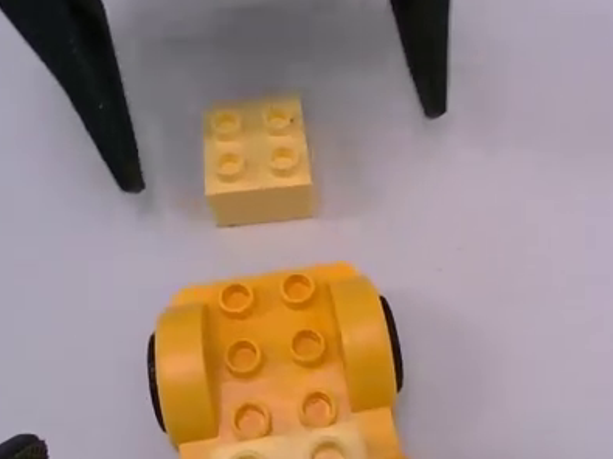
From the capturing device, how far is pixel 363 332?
5.73 inches

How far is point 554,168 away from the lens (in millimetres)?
207

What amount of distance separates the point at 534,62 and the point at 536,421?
14.0 centimetres

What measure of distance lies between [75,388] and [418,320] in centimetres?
10.0

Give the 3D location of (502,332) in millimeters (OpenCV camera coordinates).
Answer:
(58, 31, 176)

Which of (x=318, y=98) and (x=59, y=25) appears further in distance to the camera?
(x=318, y=98)

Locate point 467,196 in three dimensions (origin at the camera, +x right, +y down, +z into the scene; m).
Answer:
(0.054, -0.011, 0.202)

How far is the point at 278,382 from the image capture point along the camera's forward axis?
0.149m

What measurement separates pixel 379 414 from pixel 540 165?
112 millimetres

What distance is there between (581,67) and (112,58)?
6.74 inches

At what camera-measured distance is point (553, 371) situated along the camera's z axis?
0.170 metres

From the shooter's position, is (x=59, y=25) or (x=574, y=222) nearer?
(x=59, y=25)

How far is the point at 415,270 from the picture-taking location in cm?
18.8

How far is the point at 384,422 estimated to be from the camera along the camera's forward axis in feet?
0.471

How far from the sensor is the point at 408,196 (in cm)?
20.3

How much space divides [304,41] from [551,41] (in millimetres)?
99

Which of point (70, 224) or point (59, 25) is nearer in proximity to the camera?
point (59, 25)

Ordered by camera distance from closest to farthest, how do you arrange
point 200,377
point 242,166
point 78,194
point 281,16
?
point 200,377, point 242,166, point 78,194, point 281,16

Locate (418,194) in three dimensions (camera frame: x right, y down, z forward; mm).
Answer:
(38, -12, 203)

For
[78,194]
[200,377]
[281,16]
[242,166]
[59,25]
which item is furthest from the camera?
[281,16]

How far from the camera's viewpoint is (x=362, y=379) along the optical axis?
0.144 m

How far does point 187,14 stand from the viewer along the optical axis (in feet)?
0.831
